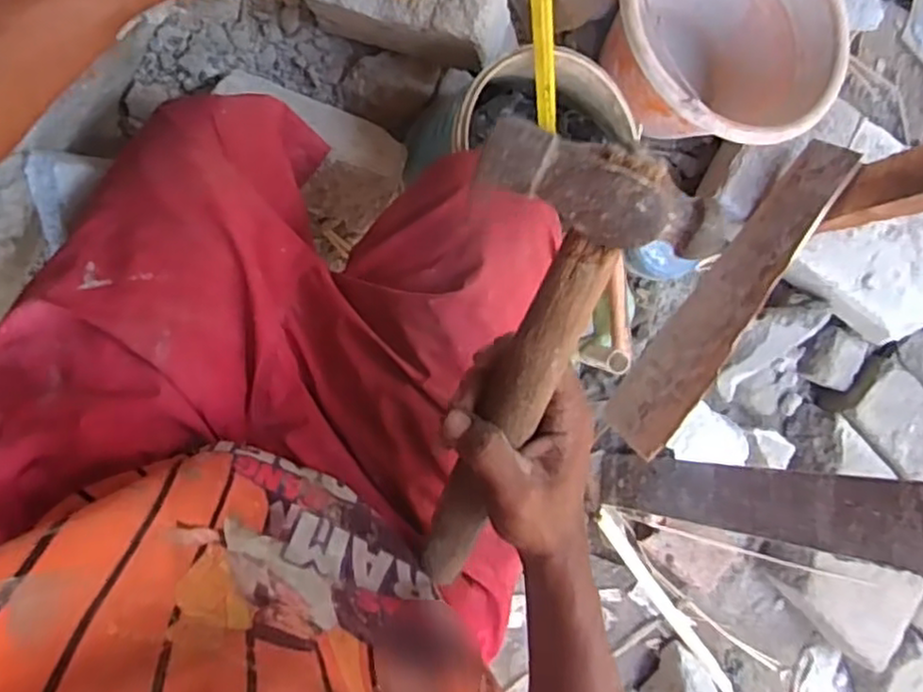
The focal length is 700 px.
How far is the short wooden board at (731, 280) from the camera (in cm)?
77.0
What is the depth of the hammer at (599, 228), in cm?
36.3
